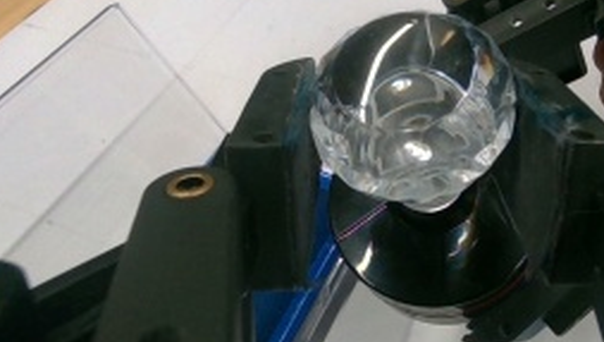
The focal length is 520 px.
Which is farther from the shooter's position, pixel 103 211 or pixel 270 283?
pixel 103 211

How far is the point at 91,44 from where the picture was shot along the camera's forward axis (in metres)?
0.225

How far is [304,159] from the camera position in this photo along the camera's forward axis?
0.093 m

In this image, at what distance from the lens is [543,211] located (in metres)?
0.083

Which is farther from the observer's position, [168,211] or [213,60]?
[213,60]

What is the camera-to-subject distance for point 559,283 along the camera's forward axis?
0.084 metres

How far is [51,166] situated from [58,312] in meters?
0.170

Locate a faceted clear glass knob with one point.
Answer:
[414, 104]

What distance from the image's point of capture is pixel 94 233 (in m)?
0.277

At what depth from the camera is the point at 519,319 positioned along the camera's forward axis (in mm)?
115

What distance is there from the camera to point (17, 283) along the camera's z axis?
67 mm

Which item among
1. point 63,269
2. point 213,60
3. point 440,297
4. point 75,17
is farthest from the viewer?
point 75,17

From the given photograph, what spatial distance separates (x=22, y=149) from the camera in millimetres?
216

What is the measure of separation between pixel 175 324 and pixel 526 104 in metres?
0.069

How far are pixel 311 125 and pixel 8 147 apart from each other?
0.520ft

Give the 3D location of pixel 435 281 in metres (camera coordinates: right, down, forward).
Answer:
(0.030, 0.024, 0.113)

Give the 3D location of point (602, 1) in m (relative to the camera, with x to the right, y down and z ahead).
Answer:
(0.083, -0.047, 0.130)

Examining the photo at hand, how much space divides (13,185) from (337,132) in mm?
169
